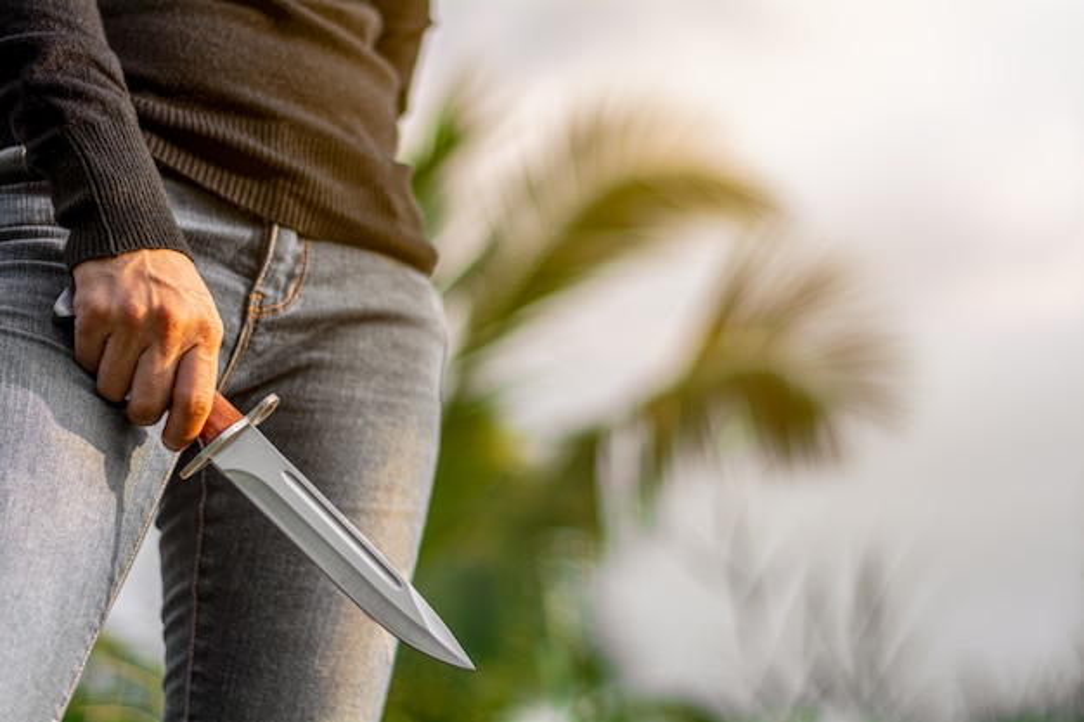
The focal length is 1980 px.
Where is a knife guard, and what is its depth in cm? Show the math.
Pixel: (225, 428)
Endpoints: (180, 470), (272, 393)
Apparent size = sqrt((272 - 180)^2 + (470 - 393)^2) = 120 px
Real size: about 6.4 cm
Distance = focal length * real size / apparent size = 1980 * 6.4 / 120 = 105.6 cm
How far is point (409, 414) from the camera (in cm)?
121.2
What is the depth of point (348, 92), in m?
1.218
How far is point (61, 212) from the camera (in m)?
1.050
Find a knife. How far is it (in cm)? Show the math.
Pixel: (314, 522)
Endpoints: (68, 290), (473, 667)
Apparent size = sqrt((473 - 68)^2 + (667 - 290)^2) = 553 px
Real size: about 29.6 cm
Distance = focal length * real size / apparent size = 1980 * 29.6 / 553 = 106.0 cm
